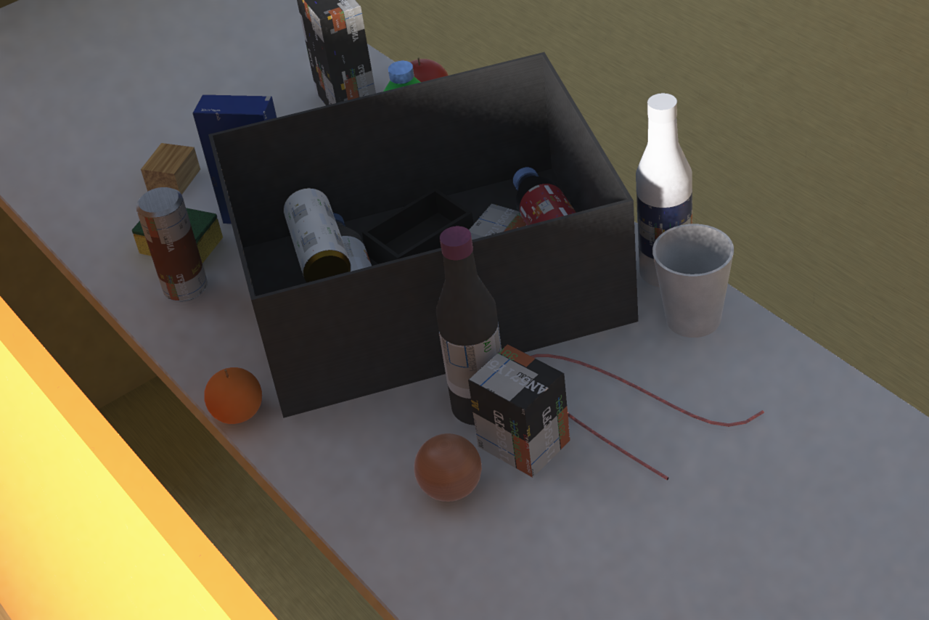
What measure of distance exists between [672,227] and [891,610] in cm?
48.4

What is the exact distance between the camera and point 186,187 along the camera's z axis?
1925mm

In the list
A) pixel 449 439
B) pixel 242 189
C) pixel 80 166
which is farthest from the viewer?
pixel 80 166

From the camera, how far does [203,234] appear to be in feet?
5.891

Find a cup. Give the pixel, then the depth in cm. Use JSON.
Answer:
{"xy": [693, 293], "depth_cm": 157.2}

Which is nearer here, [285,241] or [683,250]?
[683,250]

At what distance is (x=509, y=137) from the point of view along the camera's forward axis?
1820 millimetres

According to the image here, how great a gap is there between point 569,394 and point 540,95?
402mm

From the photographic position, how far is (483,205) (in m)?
1.830

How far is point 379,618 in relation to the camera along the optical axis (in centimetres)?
242.0

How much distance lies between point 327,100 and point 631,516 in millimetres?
806

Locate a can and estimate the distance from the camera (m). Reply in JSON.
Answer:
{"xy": [172, 244], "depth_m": 1.700}

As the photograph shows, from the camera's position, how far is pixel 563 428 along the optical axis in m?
1.514

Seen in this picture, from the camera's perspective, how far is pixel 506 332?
63.47 inches

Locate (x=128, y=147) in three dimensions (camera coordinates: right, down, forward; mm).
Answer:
(-447, -216, 2005)

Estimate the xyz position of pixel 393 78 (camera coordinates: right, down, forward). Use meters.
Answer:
(-0.086, -0.279, 1.818)

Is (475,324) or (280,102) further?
(280,102)

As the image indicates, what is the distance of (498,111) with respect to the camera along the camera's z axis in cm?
179.1

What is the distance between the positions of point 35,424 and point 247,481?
5.183 ft
